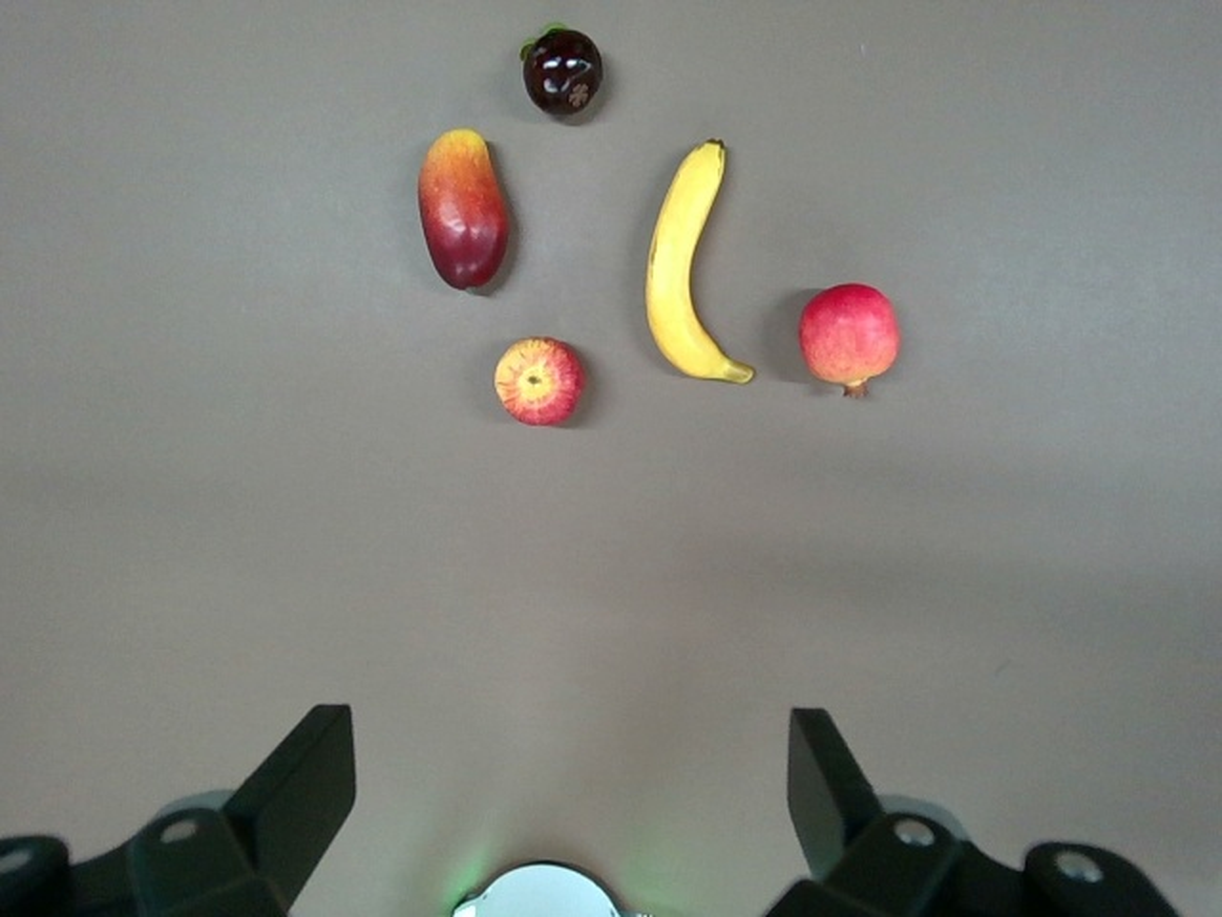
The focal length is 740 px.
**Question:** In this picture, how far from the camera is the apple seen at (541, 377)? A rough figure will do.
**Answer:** Around 58 cm.

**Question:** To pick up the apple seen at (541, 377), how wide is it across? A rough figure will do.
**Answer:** Around 7 cm.

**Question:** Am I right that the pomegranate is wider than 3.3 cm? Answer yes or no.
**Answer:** Yes.

